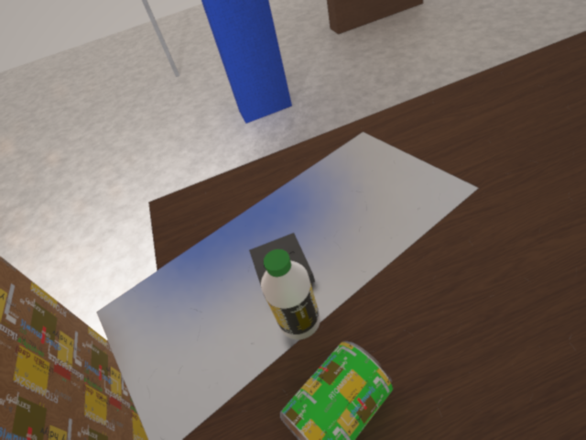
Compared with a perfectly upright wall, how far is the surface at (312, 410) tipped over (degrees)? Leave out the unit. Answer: 86
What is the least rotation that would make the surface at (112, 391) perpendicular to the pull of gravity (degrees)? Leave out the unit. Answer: 90
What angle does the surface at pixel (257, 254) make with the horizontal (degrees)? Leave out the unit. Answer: 0
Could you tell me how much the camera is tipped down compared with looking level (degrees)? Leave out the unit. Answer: 46
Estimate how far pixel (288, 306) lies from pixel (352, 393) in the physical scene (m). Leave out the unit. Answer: 0.12
